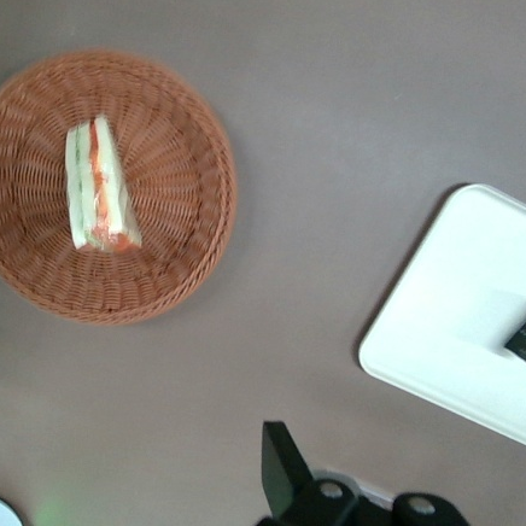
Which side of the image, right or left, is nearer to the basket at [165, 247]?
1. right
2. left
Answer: 2. left
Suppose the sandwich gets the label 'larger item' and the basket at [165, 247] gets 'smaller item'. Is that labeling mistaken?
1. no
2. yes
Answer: 2. yes
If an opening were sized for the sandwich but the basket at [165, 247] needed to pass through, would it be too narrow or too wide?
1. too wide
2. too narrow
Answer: 2. too narrow
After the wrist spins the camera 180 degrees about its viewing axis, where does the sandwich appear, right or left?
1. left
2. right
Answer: 2. right
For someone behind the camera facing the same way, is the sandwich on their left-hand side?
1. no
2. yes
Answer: 2. yes
